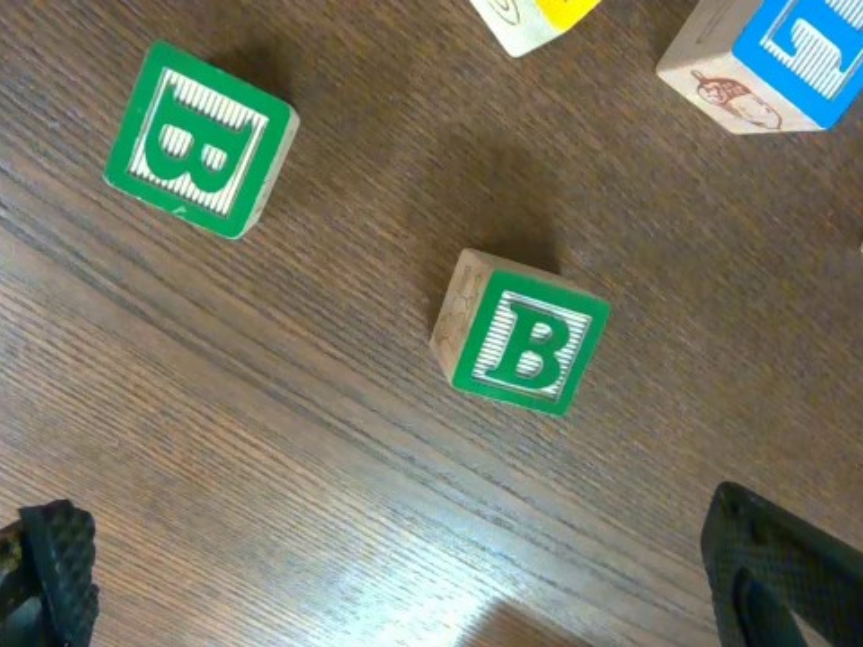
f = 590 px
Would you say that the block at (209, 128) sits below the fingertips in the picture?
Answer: No.
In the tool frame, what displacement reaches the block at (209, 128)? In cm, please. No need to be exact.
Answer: Using the gripper's own axes, the move from the fingertips to the block at (209, 128) is 3 centimetres to the left, 6 centimetres up and 5 centimetres forward.
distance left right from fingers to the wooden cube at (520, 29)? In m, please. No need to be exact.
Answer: 0.03 metres to the right to line up with the wooden cube at (520, 29).
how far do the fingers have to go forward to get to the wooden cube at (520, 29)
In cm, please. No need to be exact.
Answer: It's 8 centimetres.
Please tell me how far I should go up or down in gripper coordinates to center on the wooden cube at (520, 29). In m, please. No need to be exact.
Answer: In gripper coordinates, the vertical correction needed to align with the wooden cube at (520, 29) is 0.07 metres up.
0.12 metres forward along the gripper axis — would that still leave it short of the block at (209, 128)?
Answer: no
